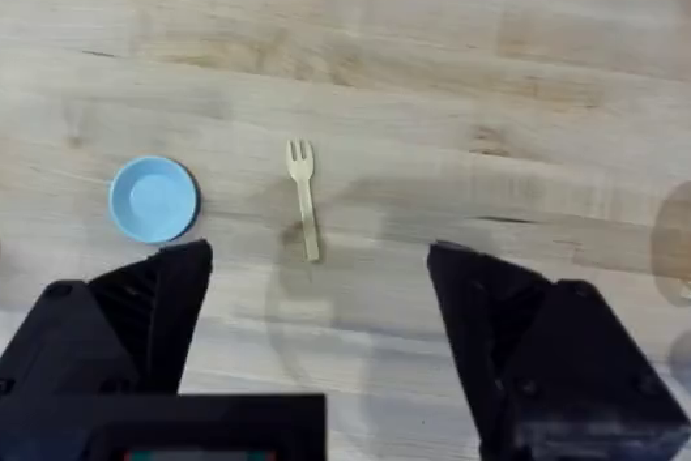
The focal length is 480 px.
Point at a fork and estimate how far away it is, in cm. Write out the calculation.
Location: (302, 199)
Edge pixels: (298, 140), (311, 262)
Span in pixels = √((311 - 298)² + (262 - 140)²) = 123 px
Physical span ≈ 11.3 cm
Depth = focal length · physical span / span in pixels = 480 · 11.3 / 123 = 44.1 cm
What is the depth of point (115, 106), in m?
0.44
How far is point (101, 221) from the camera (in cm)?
44.3
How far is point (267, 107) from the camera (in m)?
0.44
